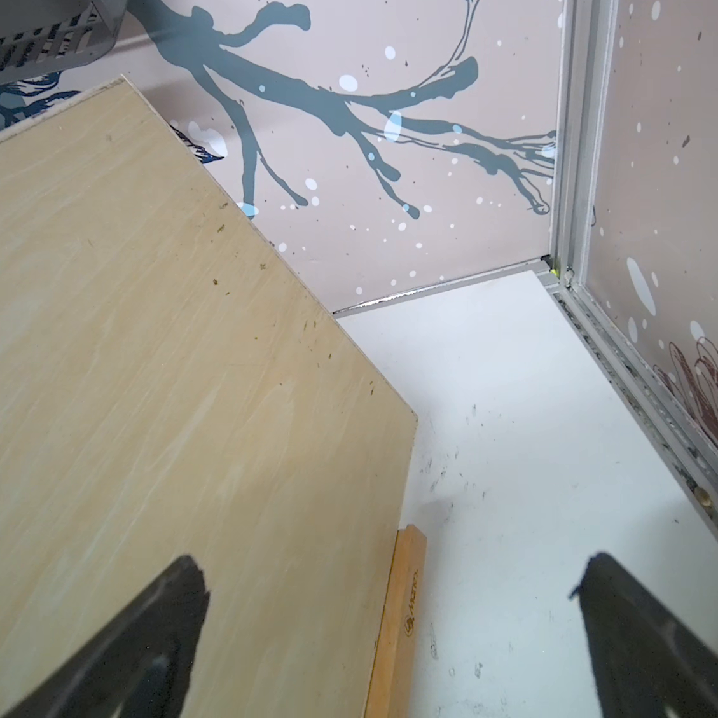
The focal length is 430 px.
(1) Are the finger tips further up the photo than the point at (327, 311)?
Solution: No.
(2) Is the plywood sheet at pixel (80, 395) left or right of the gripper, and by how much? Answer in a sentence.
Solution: The left/right gap between the gripper fingers and the plywood sheet at pixel (80, 395) measures 12.5 cm left.
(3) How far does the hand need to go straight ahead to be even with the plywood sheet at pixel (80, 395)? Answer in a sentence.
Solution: Measured along the approach axis, the fingertips are short of the plywood sheet at pixel (80, 395) by 7.7 cm.
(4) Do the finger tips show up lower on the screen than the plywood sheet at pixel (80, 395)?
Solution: Yes.
